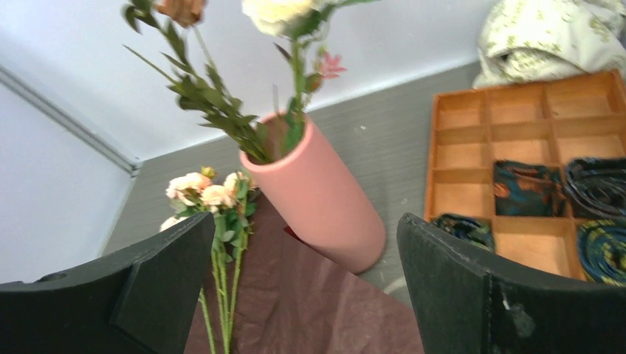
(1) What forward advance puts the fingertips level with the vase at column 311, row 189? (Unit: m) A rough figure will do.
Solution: 0.13 m
